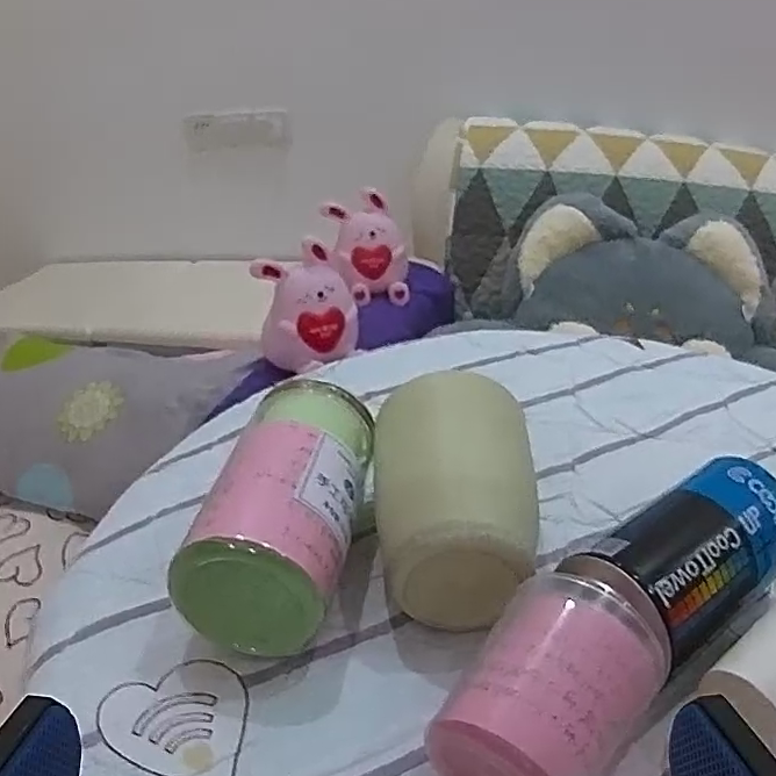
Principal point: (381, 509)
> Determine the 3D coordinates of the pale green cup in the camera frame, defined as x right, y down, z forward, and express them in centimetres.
(3.5, 0.6, 28.9)
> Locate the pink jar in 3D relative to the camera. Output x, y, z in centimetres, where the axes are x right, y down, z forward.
(5.1, 6.2, 21.2)
